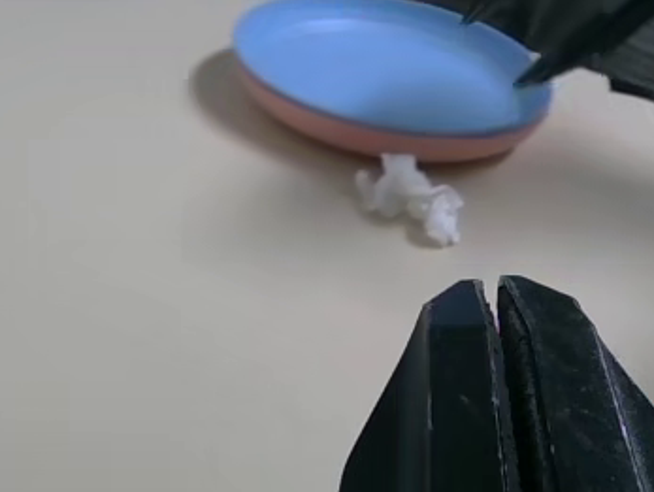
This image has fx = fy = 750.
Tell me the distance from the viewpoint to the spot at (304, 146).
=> Around 0.387 m.
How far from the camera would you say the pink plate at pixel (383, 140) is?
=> 0.366 m or so.
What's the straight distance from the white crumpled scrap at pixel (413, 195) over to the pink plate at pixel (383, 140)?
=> About 0.040 m apart.
